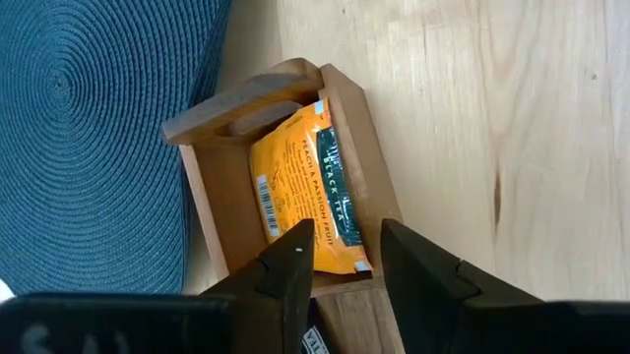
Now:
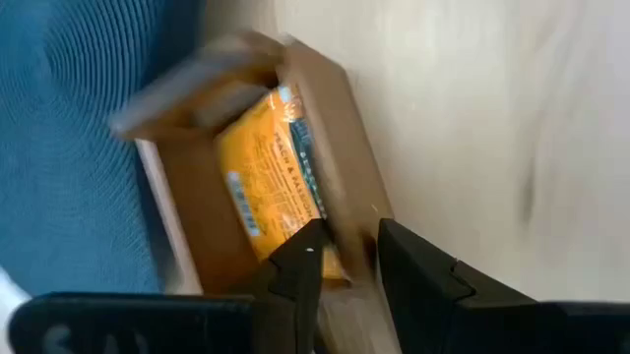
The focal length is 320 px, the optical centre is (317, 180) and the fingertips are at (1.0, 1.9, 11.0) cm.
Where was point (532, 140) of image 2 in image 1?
[499, 155]
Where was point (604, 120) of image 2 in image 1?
[553, 138]
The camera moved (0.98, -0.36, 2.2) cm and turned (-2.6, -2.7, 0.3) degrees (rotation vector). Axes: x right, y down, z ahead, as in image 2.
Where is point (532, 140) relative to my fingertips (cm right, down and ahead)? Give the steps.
Match in image 1: (499, 155)
Lens distortion: small
Corrected for the turn = (499, 155) rotated by (2.6, 2.7, -0.3) degrees = (520, 138)
Shift in x = 520 − 532 = -12 px
Pixels from centre = 520 − 317 = 203 px
Depth = (focal length × move right − pixels from centre × move ahead) / shift = (320 × 0.98 − 203 × 2.2) / (-12) = (313.6 − 446.6) / (-12) = -133 / (-12) = 11.1 cm
Right of the camera = (x − centre x) × depth / focal length = (532 − 317) × 11.1 / 320 = 7.5 cm
Down from the camera = (y − centre y) × depth / focal length = (140 − 180) × 11.1 / 320 = -1.4 cm
Offset = (right, down, depth) − fingertips = (7.5, -1.4, 11.1) − (1.0, 1.9, 11.0) = (6.5, -3.3, 0.1) cm
Would closing now pinch that exact spot? no
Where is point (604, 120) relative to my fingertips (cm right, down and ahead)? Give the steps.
Match in image 1: (553, 138)
Lens distortion: small
Corrected for the turn = (553, 138) rotated by (2.6, 2.7, -0.3) degrees = (579, 120)
Shift in x = 579 − 604 = -25 px
Pixels from centre = 579 − 317 = 262 px
Depth = (focal length × move right − pixels from centre × move ahead) / shift = (320 × 0.98 − 262 × 2.2) / (-25) = (313.6 − 576.4) / (-25) = -262.8 / (-25) = 10.5 cm
Right of the camera ≈ 9.6 cm
Down from the camera ≈ -2.0 cm
Offset = (right, down, depth) − fingertips = (9.6, -2.0, 10.5) − (1.0, 1.9, 11.0) = (8.6, -3.9, -0.5) cm
Would closing now pinch that exact spot? no
